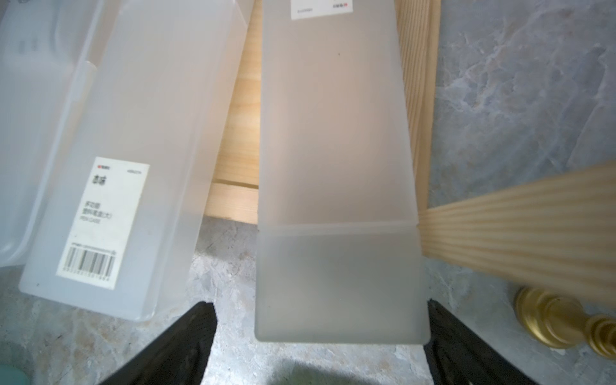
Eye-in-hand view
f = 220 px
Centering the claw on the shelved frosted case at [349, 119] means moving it 1 in right and 3 in up.
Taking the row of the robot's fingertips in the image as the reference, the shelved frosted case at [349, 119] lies above it.
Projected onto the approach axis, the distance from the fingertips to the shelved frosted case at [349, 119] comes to 2 in.
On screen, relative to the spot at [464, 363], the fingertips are higher.
